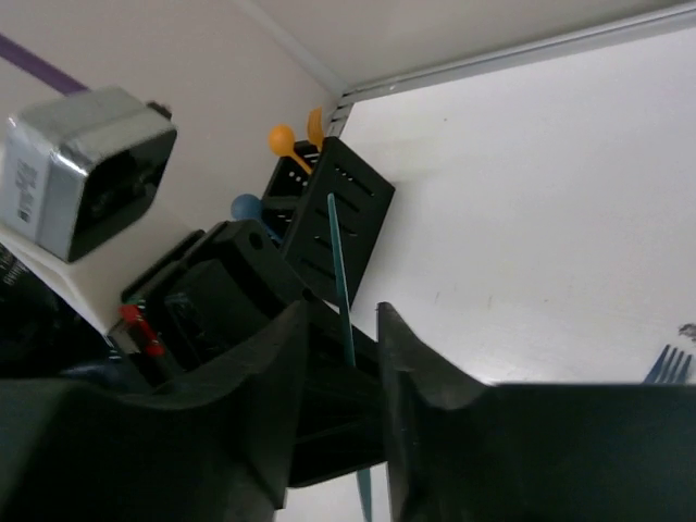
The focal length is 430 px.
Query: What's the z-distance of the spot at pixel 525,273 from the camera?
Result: 42.9 cm
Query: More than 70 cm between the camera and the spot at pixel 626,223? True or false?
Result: false
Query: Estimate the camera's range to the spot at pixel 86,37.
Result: 57.4 cm
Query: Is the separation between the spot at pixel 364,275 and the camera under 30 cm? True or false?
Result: false
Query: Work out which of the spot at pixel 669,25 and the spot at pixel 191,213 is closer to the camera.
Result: the spot at pixel 669,25
